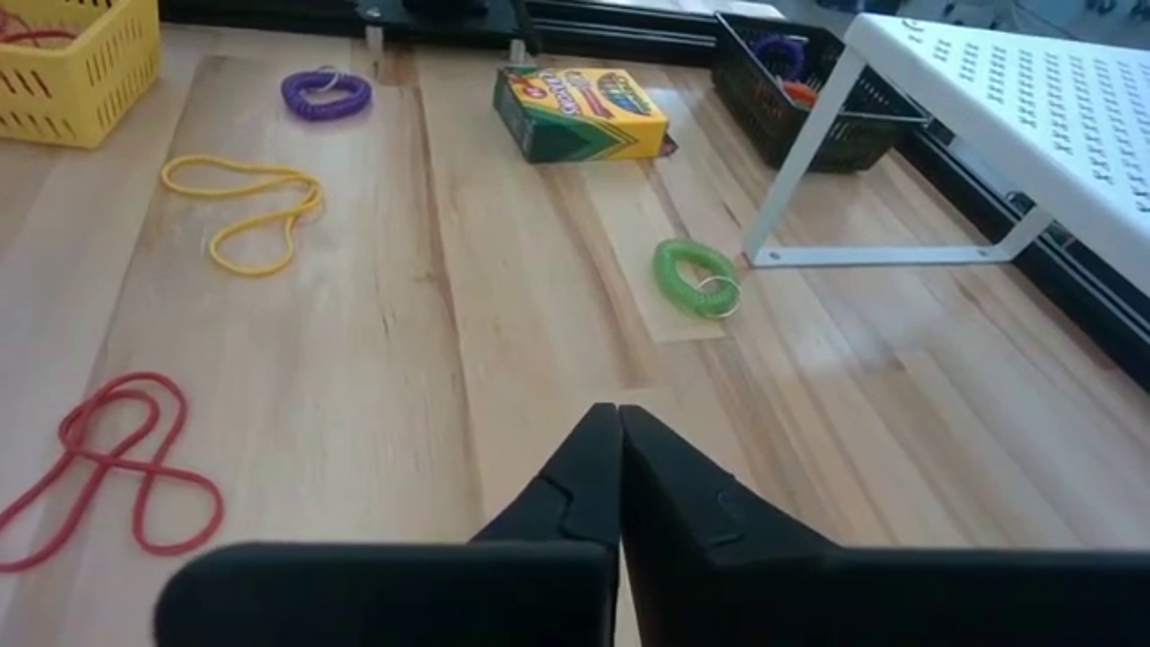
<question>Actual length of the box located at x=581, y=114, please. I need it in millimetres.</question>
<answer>107mm</answer>
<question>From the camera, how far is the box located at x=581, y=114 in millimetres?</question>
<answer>365mm</answer>
